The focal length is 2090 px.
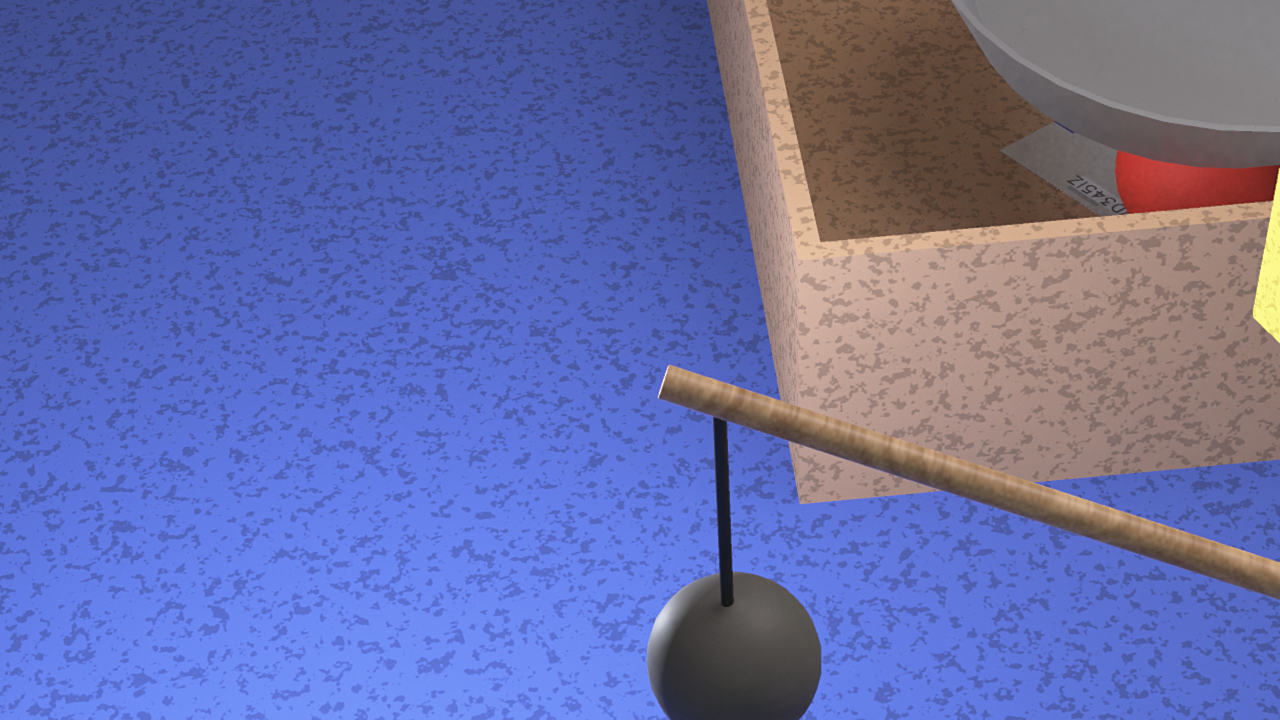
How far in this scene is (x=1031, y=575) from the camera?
762mm

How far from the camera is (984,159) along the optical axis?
3.097 feet

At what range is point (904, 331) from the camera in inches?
29.14

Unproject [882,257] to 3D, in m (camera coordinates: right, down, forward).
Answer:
(0.083, -0.035, 0.717)

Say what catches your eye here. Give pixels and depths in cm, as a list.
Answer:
- ball [734, 653]: 32.3 cm

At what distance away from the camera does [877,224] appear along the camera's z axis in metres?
0.913

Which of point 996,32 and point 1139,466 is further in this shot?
point 996,32

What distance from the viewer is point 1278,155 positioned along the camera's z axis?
81.0 centimetres

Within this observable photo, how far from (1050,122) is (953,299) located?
0.850ft

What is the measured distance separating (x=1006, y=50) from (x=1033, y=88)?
25 mm

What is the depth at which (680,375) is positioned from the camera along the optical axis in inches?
11.66

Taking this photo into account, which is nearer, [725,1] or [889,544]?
[889,544]

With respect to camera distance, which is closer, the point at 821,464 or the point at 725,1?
the point at 821,464

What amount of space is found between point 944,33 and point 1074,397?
307 mm

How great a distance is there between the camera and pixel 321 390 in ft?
2.814

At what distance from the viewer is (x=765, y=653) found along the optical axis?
324mm

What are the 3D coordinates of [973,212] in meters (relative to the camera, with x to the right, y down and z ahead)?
(0.146, -0.065, 0.916)

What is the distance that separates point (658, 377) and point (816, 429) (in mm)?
557
